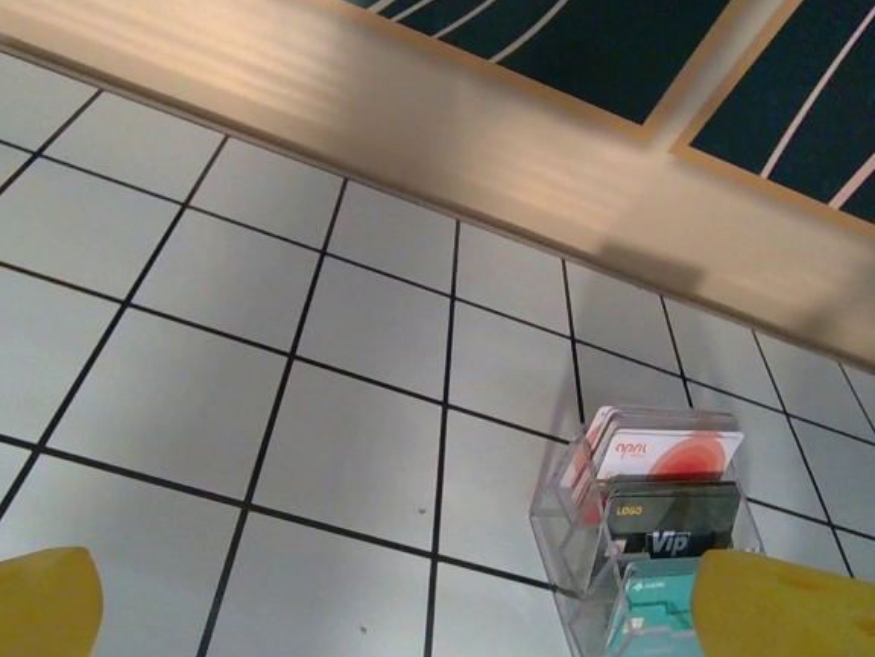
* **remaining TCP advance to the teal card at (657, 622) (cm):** 13
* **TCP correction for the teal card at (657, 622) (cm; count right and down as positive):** 13, 17
